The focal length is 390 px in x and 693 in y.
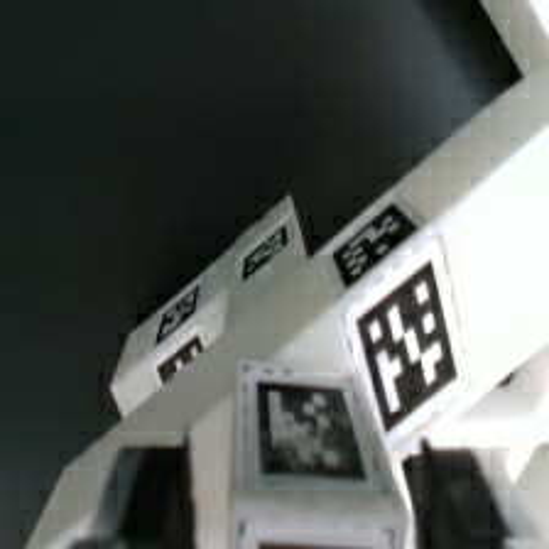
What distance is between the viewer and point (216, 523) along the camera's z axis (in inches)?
3.86

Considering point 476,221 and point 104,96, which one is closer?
point 476,221

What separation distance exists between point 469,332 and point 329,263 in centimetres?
3.7

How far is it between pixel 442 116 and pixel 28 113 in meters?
0.194

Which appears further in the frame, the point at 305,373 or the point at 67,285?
the point at 67,285

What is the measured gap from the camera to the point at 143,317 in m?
0.196

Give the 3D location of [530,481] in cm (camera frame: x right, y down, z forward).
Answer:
(13.0, 6.1, 20.0)

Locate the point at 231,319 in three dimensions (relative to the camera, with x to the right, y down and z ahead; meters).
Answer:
(-0.016, 0.010, 0.134)

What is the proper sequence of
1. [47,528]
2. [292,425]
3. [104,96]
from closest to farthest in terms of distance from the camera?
1. [292,425]
2. [47,528]
3. [104,96]

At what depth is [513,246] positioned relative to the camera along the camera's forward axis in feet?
0.308

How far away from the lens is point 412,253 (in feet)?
0.305

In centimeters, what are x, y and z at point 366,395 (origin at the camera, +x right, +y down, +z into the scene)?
(2.0, 1.6, 8.8)

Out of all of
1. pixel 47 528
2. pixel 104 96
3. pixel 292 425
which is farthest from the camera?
pixel 104 96

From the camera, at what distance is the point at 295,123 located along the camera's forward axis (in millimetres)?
185

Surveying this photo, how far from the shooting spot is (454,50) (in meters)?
0.183

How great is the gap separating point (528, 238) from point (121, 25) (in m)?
0.164

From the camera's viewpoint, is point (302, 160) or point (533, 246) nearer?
point (533, 246)

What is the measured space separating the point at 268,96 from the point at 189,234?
54mm

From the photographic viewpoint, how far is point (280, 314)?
106mm

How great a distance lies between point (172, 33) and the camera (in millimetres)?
176

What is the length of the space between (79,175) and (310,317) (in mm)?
137

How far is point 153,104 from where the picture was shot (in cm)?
18.0
